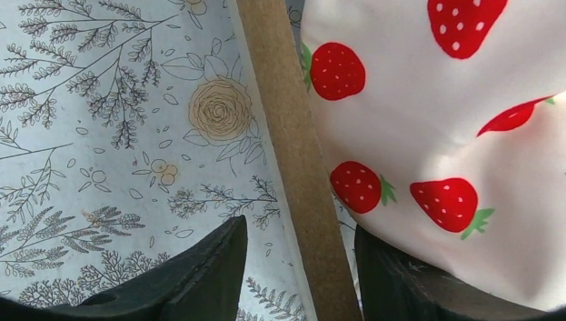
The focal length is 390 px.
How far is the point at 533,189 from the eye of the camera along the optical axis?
0.095 meters

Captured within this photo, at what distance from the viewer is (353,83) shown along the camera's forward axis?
11.1 centimetres

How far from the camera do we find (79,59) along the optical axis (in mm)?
246

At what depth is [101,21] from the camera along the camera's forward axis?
0.246 metres

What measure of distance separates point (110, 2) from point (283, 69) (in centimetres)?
18.7

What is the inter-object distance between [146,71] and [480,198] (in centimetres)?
21.2

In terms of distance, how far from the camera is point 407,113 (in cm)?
10.4

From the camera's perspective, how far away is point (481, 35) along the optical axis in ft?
0.310

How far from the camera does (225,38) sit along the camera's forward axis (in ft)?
0.823

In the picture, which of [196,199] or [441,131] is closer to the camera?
[441,131]

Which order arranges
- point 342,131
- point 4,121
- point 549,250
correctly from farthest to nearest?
point 4,121
point 342,131
point 549,250

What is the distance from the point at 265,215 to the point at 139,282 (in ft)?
0.545

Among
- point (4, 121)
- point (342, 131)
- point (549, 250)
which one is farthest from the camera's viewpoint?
point (4, 121)

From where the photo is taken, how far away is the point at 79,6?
9.66 inches

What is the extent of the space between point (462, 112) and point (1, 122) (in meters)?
0.258

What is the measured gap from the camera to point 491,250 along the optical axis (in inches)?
3.74

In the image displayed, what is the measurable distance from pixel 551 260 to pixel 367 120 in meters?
0.058

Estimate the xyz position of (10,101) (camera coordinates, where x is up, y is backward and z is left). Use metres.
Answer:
(0.035, -0.243, 0.162)

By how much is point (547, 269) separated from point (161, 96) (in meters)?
0.221

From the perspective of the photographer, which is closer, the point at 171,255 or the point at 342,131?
the point at 342,131

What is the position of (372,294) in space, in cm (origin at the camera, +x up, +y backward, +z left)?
(-3.9, -11.1, -2.6)

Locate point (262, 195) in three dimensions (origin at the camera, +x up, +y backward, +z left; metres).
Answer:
(-0.023, -0.253, 0.013)

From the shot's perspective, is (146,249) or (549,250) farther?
(146,249)
